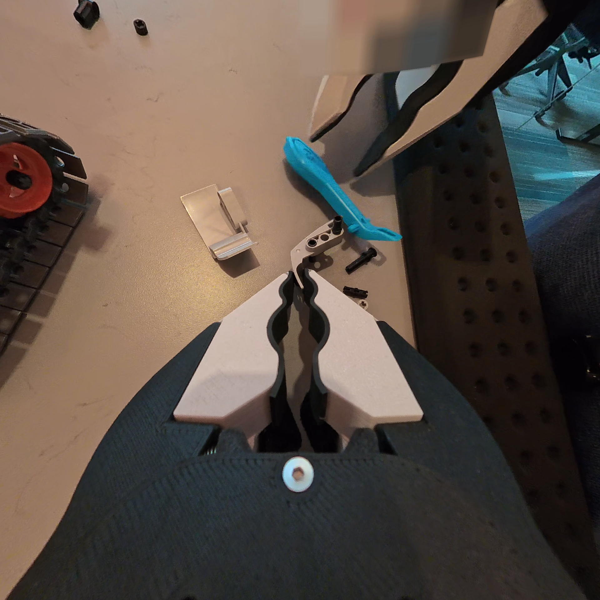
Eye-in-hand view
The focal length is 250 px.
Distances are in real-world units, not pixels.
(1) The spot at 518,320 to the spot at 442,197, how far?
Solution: 3.9 in
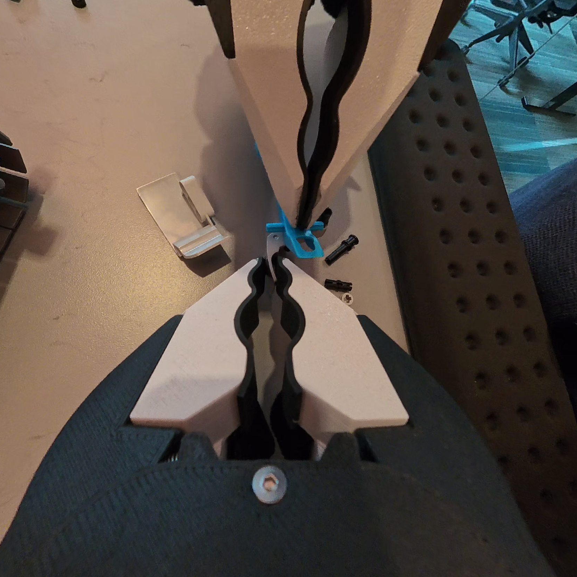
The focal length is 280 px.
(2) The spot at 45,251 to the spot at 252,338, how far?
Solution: 4.3 in
